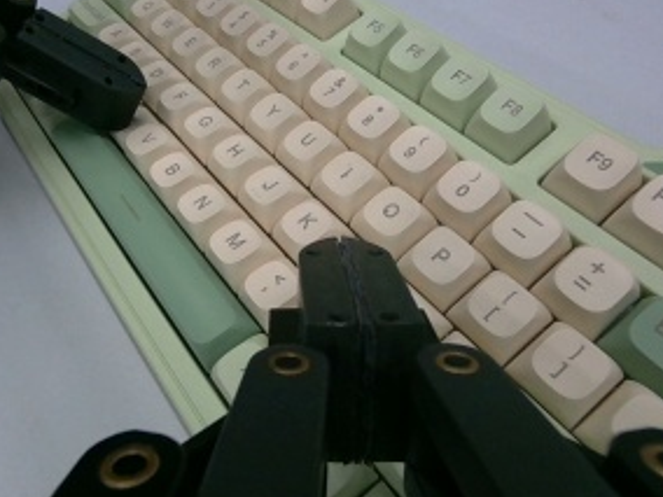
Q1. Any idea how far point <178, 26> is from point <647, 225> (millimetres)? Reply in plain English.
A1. The straight-line distance between point <178, 26> and point <647, 225> is 178mm.

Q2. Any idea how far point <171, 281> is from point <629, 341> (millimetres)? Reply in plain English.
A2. The straight-line distance between point <171, 281> and point <629, 341> is 114mm.

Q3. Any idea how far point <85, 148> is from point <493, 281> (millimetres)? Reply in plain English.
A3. The straight-line distance between point <85, 148> and point <493, 281> is 143mm.

